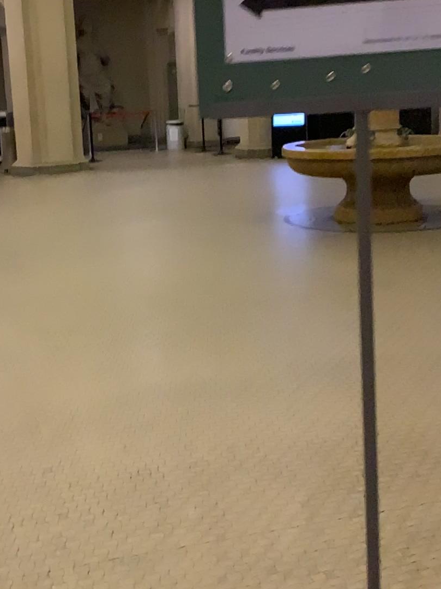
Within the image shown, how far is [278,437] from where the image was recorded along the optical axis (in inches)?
147

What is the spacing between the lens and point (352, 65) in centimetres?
130

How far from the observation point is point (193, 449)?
11.9 ft

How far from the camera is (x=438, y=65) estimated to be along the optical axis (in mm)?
1292

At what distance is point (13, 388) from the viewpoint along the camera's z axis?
14.5ft

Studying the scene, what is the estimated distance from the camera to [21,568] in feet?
9.11

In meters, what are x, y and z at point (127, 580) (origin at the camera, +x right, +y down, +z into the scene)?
(-0.28, 0.86, 2.70)

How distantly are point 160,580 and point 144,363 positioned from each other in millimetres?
2095

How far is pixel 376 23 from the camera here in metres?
1.29

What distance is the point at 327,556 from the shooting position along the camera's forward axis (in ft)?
9.22

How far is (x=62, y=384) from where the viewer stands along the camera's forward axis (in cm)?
445

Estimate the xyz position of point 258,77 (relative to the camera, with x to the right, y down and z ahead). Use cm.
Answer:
(6, -33, 131)

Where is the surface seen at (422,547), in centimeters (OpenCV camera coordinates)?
(62, 78, 285)
